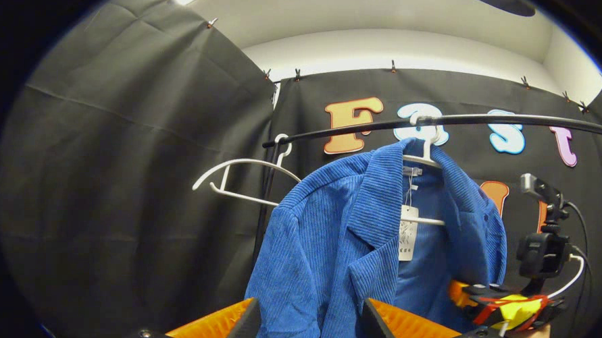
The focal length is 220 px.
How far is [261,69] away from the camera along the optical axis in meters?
1.118

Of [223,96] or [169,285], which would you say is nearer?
[169,285]

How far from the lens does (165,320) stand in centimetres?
43.7

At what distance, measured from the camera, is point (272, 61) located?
1.871 metres

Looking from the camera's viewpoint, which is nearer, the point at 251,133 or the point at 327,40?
the point at 251,133

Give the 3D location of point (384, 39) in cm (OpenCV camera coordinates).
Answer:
(68.9, -134.3, 148.2)

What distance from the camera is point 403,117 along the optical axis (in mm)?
817

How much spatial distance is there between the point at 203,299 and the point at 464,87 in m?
1.562

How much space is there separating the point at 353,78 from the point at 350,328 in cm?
111.5

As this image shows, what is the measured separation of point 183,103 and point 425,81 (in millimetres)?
1035

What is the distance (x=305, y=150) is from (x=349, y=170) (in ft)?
2.281

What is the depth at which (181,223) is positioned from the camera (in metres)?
0.611

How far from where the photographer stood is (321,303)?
0.683 feet

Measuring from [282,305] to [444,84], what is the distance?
1.139m

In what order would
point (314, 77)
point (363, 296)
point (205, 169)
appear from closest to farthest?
1. point (363, 296)
2. point (205, 169)
3. point (314, 77)

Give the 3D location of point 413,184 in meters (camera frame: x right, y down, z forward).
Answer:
(0.166, 0.022, 0.289)

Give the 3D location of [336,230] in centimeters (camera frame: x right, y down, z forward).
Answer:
(4.2, 8.2, 24.3)

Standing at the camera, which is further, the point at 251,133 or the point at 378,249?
the point at 251,133

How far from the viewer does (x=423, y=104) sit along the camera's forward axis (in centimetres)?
79.8

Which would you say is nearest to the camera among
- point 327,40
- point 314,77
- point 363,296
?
point 363,296

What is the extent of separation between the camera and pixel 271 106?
1.128 m

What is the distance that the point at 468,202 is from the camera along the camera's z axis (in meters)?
0.219

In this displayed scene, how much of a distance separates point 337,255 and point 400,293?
0.437 feet
